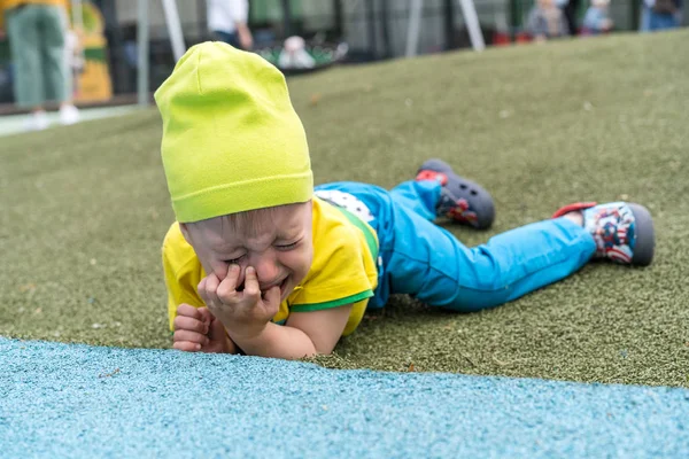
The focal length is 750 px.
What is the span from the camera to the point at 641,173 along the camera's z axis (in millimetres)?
3125

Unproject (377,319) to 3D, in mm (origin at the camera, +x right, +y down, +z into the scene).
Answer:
(91, 252, 2080)

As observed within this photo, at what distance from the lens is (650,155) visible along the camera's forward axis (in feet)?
10.8

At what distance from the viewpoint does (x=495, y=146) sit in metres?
3.89

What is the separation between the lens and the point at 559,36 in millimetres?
11625

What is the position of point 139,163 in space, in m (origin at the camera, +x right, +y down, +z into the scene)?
(-1.36, -0.44, 4.95)

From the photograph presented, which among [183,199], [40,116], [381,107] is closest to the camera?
[183,199]

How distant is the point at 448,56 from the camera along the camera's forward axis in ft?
21.6

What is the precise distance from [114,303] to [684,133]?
267 centimetres

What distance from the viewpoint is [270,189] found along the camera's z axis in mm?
1464

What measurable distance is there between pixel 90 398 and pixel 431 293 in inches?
38.9

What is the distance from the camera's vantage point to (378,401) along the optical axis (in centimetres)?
125

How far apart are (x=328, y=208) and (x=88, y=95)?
43.8 ft

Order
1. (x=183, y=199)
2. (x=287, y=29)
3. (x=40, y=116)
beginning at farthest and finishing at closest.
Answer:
(x=287, y=29) > (x=40, y=116) > (x=183, y=199)

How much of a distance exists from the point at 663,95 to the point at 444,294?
278 centimetres

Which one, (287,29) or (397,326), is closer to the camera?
(397,326)

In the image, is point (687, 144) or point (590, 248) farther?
point (687, 144)

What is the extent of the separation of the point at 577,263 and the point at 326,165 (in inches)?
77.3

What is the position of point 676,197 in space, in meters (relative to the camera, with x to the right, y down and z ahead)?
(1.27, -0.12, 2.86)

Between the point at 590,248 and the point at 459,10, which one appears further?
the point at 459,10

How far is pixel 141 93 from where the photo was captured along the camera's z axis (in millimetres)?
8477

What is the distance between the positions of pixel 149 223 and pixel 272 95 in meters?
2.05

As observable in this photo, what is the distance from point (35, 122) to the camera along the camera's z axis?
7848 mm
